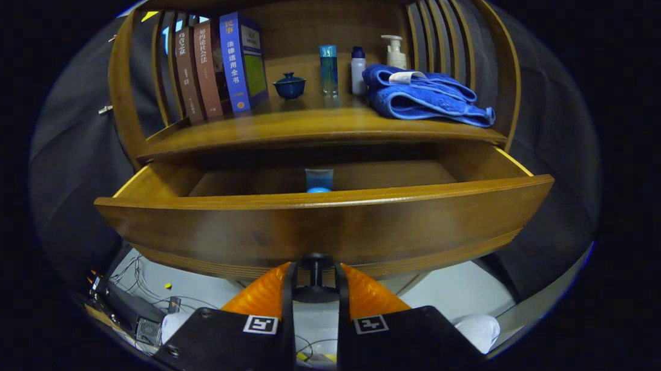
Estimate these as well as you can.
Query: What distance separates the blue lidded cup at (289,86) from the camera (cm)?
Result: 39.9 cm
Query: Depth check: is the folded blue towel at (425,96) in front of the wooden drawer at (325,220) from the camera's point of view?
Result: no
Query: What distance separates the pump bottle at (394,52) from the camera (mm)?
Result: 339 mm
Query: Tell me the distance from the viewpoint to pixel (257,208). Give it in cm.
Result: 11.1 cm
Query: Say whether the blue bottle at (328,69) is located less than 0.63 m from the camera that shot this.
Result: yes
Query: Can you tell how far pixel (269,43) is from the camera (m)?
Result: 0.386 m
